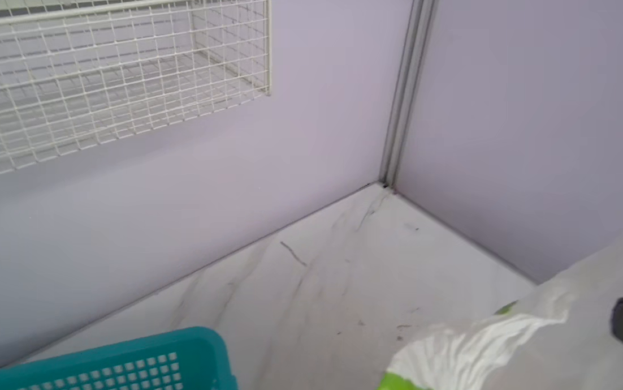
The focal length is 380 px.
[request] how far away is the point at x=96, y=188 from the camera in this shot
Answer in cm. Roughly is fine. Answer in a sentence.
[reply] The camera's distance to the point at x=96, y=188 comes out to 45 centimetres.
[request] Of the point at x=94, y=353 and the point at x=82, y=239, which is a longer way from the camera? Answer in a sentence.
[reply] Between the point at x=82, y=239 and the point at x=94, y=353, the one that lies farther from the camera is the point at x=82, y=239.
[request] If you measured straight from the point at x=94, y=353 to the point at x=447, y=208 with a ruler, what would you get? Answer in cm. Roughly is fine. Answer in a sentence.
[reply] The real-world distance between the point at x=94, y=353 and the point at x=447, y=208 is approximately 67 centimetres.
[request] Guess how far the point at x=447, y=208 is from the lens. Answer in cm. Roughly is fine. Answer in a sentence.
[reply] The image puts the point at x=447, y=208 at a depth of 79 centimetres.
